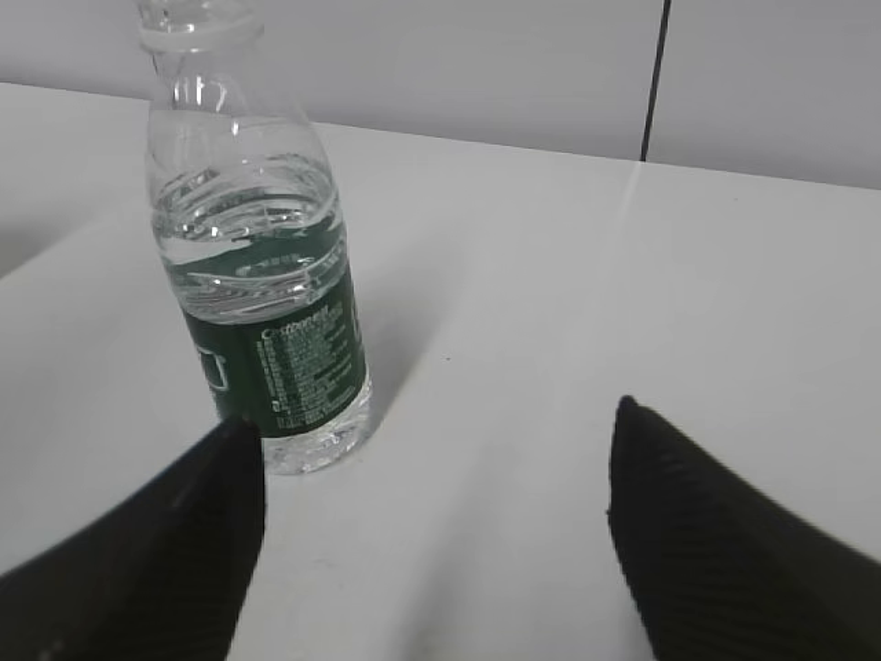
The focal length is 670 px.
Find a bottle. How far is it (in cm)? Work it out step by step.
Position in the image: (262, 317)
Edge pixels: (159, 248), (341, 214)
Size in the image = sqrt((341 - 159)^2 + (248 - 214)^2) = 185 px
Real size: about 5.6 cm
Distance = focal length * real size / size in the image = 670 * 5.6 / 185 = 20.3 cm
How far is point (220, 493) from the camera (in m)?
0.098
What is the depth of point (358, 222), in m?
0.413
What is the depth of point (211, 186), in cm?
19.4
